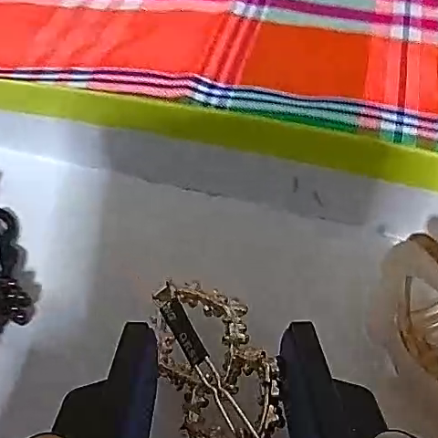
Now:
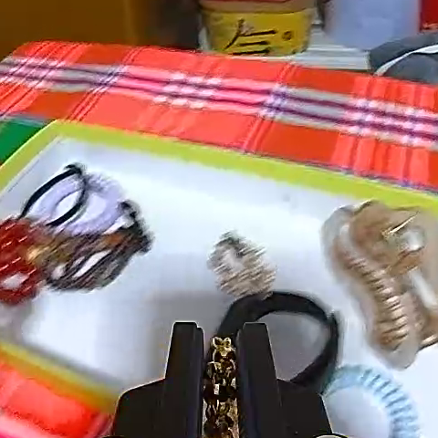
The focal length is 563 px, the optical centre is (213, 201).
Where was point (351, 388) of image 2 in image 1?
out of view
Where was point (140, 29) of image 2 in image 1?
out of view
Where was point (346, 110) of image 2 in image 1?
out of view
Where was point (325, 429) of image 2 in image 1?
on the gripper
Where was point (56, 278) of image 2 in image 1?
out of view
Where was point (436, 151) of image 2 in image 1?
out of view
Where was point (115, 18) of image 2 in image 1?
out of view
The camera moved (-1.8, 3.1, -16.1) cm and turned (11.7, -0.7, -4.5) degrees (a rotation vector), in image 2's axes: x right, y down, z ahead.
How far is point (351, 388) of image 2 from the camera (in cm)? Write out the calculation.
In image 1: out of view, so can't triangulate
Depth by eye ≈ 23.3 cm
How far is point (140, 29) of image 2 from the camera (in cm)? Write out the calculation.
In image 1: out of view, so can't triangulate
Depth by eye ≈ 81.6 cm
